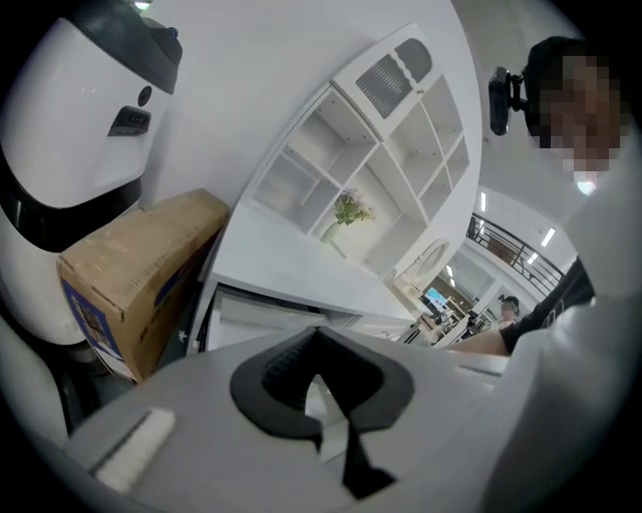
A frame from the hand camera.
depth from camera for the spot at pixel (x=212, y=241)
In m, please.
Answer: 0.48
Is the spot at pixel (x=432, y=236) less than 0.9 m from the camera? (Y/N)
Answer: N
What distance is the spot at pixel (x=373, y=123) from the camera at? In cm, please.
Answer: 43
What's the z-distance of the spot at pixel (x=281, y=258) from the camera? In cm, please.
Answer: 35
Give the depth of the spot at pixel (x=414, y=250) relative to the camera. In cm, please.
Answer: 146
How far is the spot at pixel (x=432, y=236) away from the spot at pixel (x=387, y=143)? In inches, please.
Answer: 49
